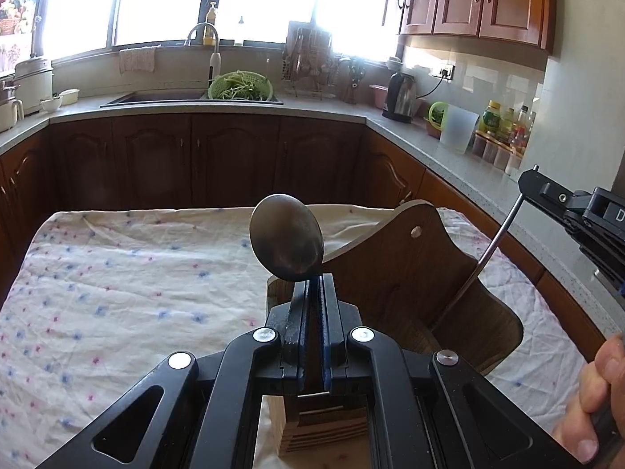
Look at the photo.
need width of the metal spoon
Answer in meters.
0.028 metres
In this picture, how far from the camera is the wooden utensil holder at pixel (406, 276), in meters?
0.144 metres
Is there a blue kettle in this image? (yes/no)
no
